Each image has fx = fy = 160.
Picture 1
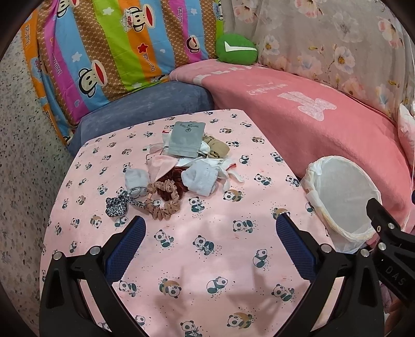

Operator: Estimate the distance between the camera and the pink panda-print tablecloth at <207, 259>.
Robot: 22.3 centimeters
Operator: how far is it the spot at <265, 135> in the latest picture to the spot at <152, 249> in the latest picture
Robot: 55.9 centimeters
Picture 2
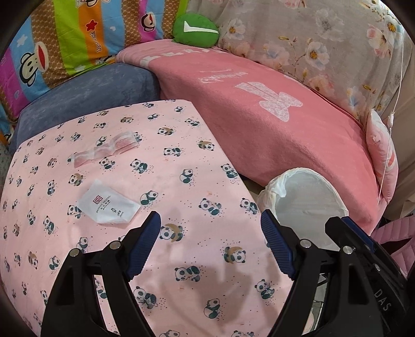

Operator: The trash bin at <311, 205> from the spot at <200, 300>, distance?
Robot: 38.6 centimeters
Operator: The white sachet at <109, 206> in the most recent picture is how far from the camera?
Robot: 20.9 centimeters
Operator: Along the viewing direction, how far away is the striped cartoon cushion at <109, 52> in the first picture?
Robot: 57.6 centimeters
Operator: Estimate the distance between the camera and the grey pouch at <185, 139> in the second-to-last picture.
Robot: 35.5 centimeters
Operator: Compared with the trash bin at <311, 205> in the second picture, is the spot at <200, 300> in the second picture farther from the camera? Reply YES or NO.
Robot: NO
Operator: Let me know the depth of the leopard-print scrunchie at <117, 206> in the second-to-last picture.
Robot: 27.1 centimeters
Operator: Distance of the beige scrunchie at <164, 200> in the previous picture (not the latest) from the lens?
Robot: 30.5 centimeters
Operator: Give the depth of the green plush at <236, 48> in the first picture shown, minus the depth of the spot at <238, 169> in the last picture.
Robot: 45.9 centimeters
